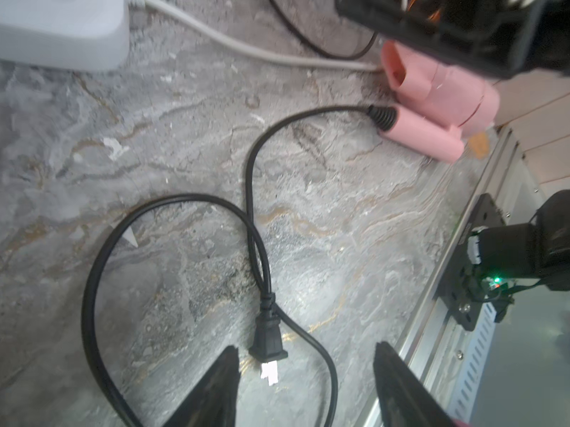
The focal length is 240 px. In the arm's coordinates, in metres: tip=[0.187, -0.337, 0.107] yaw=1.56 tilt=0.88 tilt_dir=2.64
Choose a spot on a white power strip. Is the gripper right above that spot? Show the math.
White power strip: pixel (72, 34)
Going straight down, the gripper lands at: (251, 329)
Error right in the image ≈ -0.110 m
Error up in the image ≈ 0.142 m
Image right, in the arm's axes = (cos(yaw), sin(yaw)) = (cos(1.56), sin(1.56)) = (0.011, 1.000)
Image up, in the arm's axes = (-sin(yaw), cos(yaw)) = (-1.000, 0.011)
Move = error right × image right + error up × image up = -0.110 × (0.011, 1.000) + 0.142 × (-1.000, 0.011) = (-0.143, -0.108) m
Target = tip + move = (0.187, -0.337) + (-0.143, -0.108) = (0.044, -0.445) m
Length of the move = √((-0.143)² + (-0.108)²) = 0.179 m
Lined up (within 0.02 m)? 0.179 ≥ 0.02, so no
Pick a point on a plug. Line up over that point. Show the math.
Plug: pixel (267, 350)
Going straight down, the gripper lands at: (251, 329)
Error right in the image ≈ 0.006 m
Error up in the image ≈ -0.011 m
Image right, in the arm's axes = (cos(yaw), sin(yaw)) = (cos(1.56), sin(1.56)) = (0.011, 1.000)
Image up, in the arm's axes = (-sin(yaw), cos(yaw)) = (-1.000, 0.011)
Move = error right × image right + error up × image up = 0.006 × (0.011, 1.000) + (-0.011) × (-1.000, 0.011) = (0.011, 0.006) m
Target = tip + move = (0.187, -0.337) + (0.011, 0.006) = (0.198, -0.331) m
Length of the move = √(0.011² + 0.006²) = 0.013 m
Lined up before moving (within 0.02 m)? 0.013 < 0.02, so yes
